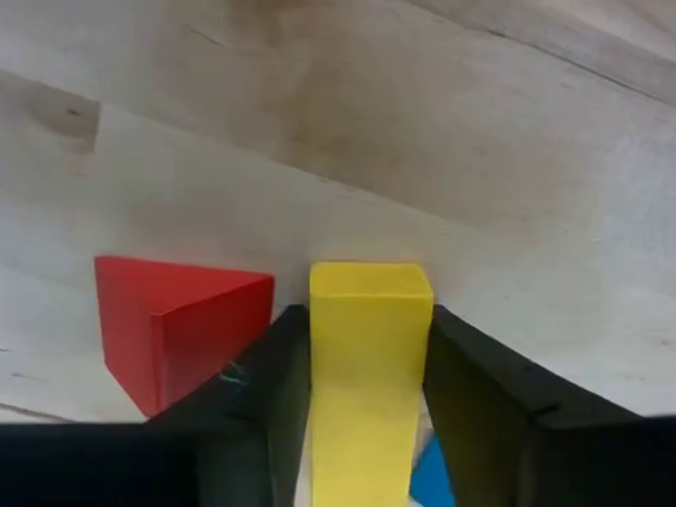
> So how far is the yellow bar located at (366, 351) from the blue block located at (424, 472)? Answer in mm. Tell me briefly.
Estimated: 53 mm.
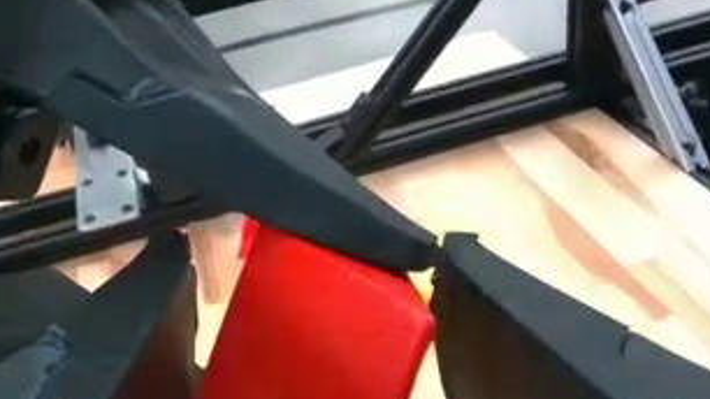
> So how far is the red block located at (312, 360) from point (163, 28)? Answer in mm. Tell me briefly.
Estimated: 64 mm.
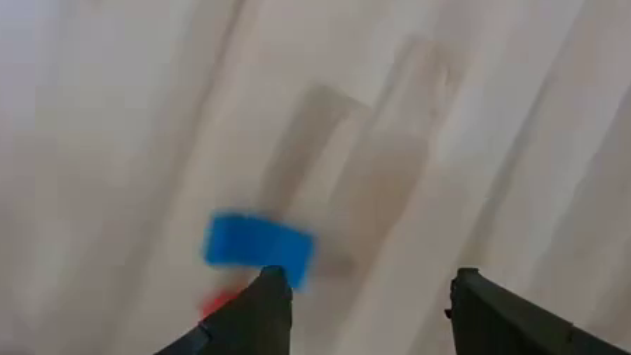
> So how far is point (477, 242) from the blue block located at (261, 246)? Answer in mm. Tell me briefly.
Estimated: 134 mm.
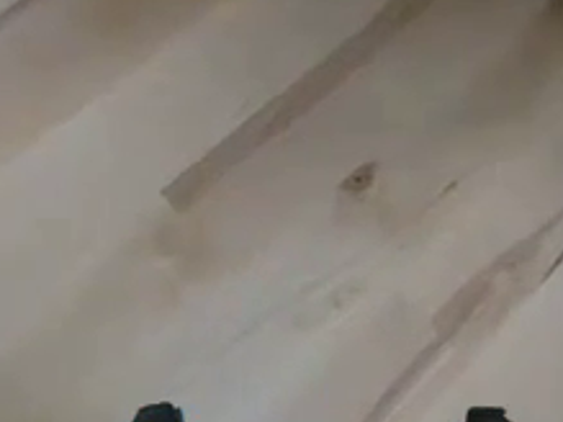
> So how far is point (42, 119) from point (188, 24)? Answer in mm. Tell me briefly.
Estimated: 73 mm.
